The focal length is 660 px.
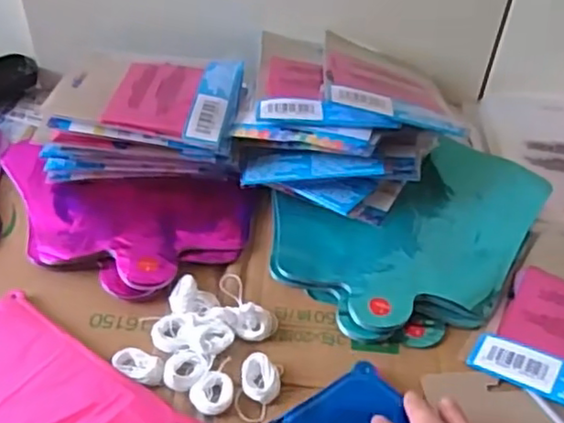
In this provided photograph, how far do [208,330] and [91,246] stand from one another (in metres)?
0.121

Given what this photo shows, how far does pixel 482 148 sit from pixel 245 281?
0.905ft

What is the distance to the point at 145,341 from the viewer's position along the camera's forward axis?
46.2 cm

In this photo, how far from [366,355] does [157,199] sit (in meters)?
0.216

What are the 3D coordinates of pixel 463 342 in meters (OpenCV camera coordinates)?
(0.128, 0.093, 0.472)

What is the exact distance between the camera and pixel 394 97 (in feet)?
1.829

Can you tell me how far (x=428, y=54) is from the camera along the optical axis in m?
0.753

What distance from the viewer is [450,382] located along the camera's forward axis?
44.6 cm

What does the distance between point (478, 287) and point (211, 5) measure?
422 millimetres

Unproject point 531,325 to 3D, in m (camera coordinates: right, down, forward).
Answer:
(0.176, 0.081, 0.476)

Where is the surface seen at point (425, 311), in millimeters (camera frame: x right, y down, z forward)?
(104, 73, 486)

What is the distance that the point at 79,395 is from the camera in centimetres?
41.7

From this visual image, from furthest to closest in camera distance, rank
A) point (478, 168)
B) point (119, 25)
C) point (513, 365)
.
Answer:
point (119, 25)
point (478, 168)
point (513, 365)

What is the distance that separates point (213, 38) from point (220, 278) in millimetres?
331

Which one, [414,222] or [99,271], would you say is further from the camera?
[414,222]

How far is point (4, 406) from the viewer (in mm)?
409

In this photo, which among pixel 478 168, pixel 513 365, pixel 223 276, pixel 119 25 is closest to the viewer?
pixel 513 365

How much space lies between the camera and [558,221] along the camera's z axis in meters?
0.683

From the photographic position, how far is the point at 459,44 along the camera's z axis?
738 millimetres

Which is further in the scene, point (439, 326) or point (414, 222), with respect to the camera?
point (414, 222)

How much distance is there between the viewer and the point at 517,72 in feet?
2.274

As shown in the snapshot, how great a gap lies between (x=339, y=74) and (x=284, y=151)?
0.265 feet
